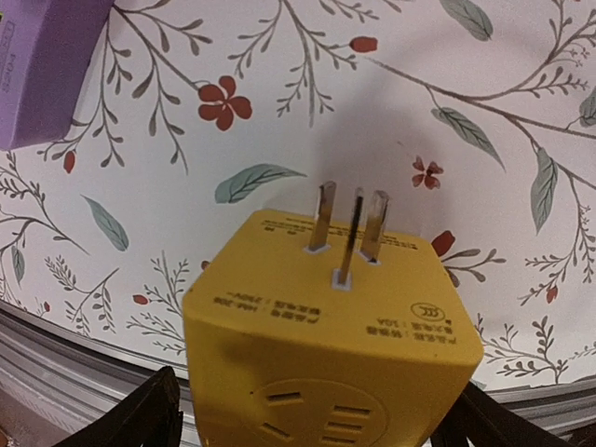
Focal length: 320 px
The distance separating pixel 84,193 and the yellow plug at 326,318 is roughly 0.119 m.
Of the yellow plug at 326,318 and pixel 84,193, the more distant from the viewpoint is pixel 84,193.
Judging by eye, pixel 448,87 is 0.085 m from the camera.
In camera coordinates, pixel 228,20 has a depth of 0.086 m.
The range from the camera to pixel 322,288 is 0.065 m.
From the viewpoint of this photo, pixel 369,297 is 0.064 m away.
The photo places pixel 445,48 at a depth of 0.081 m.
